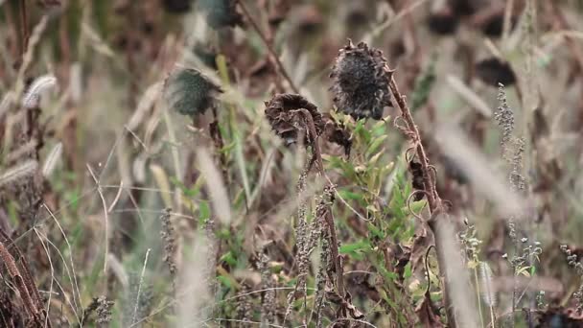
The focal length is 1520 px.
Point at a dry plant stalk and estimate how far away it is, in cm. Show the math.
Position in the image: (427, 183)
Edge pixels: (394, 70), (455, 325)
Size in the image = sqrt((455 - 394)^2 + (325 - 70)^2) = 262 px
True size: about 41.2 cm
Depth = focal length * true size / size in the image = 1520 * 41.2 / 262 = 239.0 cm
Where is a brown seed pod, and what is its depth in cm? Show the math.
Position in the image: (361, 82)
Edge pixels: (349, 39), (365, 117)
Size in the image = sqrt((365 - 349)^2 + (117 - 39)^2) = 80 px
True size: about 12.7 cm
Depth = focal length * true size / size in the image = 1520 * 12.7 / 80 = 241.3 cm
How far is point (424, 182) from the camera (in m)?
2.407
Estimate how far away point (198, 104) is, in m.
2.739
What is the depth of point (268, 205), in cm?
308.1
